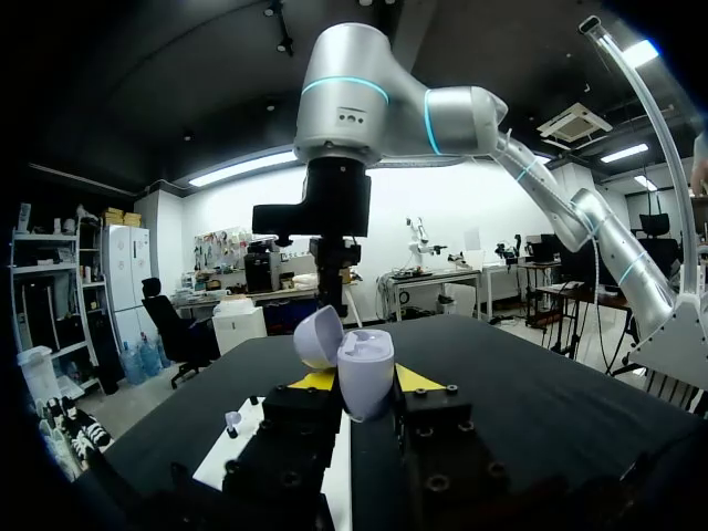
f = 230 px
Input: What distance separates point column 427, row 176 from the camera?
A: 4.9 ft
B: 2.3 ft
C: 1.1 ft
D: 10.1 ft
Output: D: 10.1 ft
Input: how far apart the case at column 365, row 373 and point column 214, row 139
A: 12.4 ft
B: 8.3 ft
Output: A: 12.4 ft
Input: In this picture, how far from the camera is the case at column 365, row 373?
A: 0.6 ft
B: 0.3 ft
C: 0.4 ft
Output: B: 0.3 ft
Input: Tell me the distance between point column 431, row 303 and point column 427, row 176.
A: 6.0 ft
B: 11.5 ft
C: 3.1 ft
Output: A: 6.0 ft
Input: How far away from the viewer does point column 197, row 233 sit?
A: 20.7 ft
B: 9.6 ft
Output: B: 9.6 ft
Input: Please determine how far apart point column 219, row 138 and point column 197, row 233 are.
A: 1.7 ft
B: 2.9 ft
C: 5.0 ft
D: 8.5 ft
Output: C: 5.0 ft
